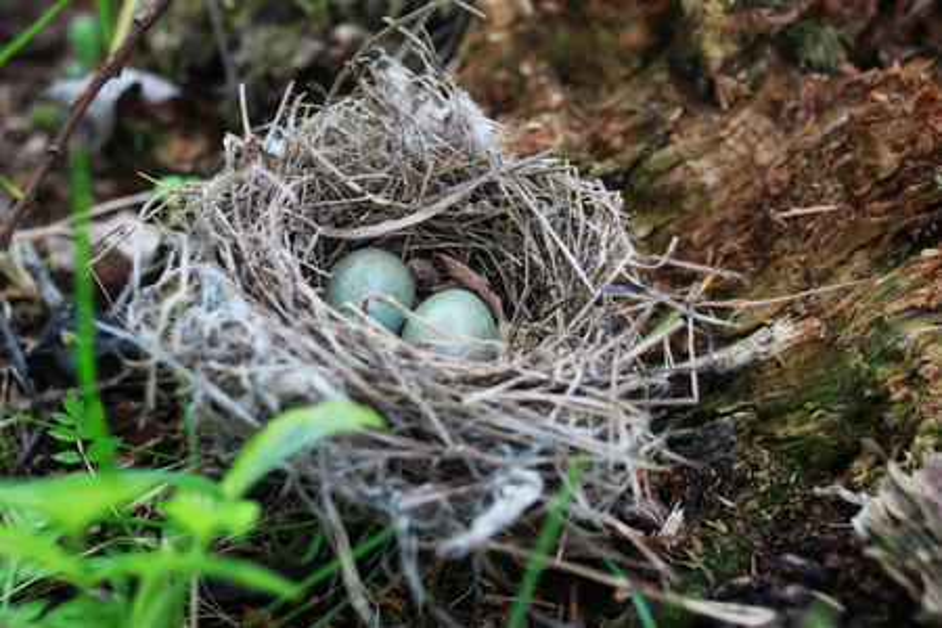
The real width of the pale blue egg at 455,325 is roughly 1.8 cm.
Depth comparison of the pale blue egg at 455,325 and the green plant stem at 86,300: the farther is the pale blue egg.
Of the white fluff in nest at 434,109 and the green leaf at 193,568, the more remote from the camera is the white fluff in nest.
